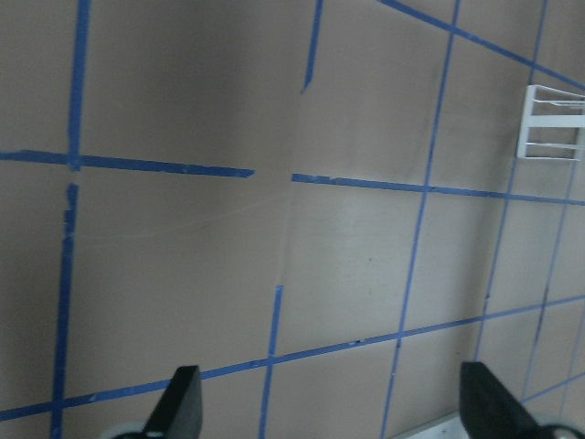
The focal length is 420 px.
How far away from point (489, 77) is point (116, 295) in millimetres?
648

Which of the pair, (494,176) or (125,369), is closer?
(125,369)

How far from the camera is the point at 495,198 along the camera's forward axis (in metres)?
0.77

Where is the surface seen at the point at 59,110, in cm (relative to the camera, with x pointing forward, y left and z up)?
(37.0, 20.5, 9.7)

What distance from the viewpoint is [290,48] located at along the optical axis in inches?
19.09

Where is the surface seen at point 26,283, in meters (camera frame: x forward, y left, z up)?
(0.378, 0.240, -0.055)

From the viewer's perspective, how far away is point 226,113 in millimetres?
456

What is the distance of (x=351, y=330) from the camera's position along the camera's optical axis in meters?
0.62

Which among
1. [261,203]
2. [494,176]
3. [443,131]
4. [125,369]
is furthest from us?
[494,176]

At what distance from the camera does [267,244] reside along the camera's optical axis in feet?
1.69

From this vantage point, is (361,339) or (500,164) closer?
(361,339)

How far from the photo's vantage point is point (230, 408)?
0.53 meters

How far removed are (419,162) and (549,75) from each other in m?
0.39

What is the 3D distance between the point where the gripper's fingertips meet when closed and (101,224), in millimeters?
319

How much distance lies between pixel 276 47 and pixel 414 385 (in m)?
0.59

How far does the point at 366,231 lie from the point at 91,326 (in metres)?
0.37

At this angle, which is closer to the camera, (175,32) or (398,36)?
(175,32)

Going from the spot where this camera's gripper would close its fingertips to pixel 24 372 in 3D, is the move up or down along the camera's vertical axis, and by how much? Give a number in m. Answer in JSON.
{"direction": "down", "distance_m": 0.082}

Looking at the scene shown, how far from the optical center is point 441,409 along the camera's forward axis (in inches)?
31.51

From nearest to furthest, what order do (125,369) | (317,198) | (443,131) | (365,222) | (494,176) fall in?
(125,369) → (317,198) → (365,222) → (443,131) → (494,176)

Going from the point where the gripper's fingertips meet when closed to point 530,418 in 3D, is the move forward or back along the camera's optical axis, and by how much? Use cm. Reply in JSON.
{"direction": "back", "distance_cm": 4.8}

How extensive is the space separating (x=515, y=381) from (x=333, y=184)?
0.72 m

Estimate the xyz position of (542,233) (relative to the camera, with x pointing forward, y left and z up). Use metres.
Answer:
(0.893, -0.522, -0.026)

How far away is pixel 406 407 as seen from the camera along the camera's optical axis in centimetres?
73.4

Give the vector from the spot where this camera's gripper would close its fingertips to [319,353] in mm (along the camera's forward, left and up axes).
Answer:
(434, -22, -128)

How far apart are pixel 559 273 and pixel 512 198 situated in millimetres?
314

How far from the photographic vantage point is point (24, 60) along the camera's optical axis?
1.147 ft
